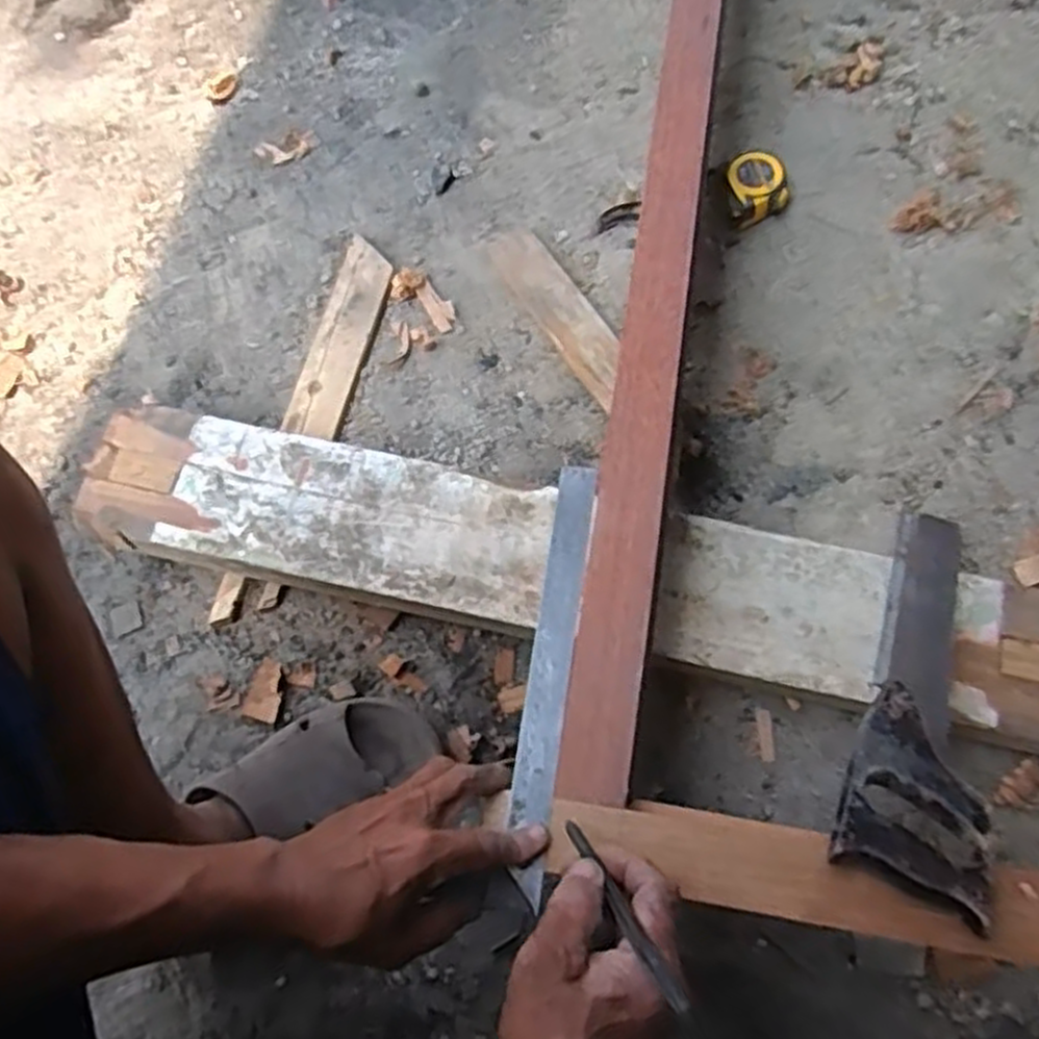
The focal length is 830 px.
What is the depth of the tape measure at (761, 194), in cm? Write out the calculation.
Edge pixels: (749, 150), (749, 227)
Physical span ≈ 7.9 cm
Span in pixels = 227 − 150 = 77 px
Distance from the camera = focal length × physical span ÷ span in pixels = 830 × 7.9 ÷ 77 = 85.2 cm
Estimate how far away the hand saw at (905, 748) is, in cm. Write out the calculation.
Edge pixels: (913, 515), (913, 890)
Physical span ≈ 27.0 cm
Span in pixels = 890 − 515 = 375 px
Distance from the camera = focal length × physical span ÷ span in pixels = 830 × 27.0 ÷ 375 = 59.8 cm
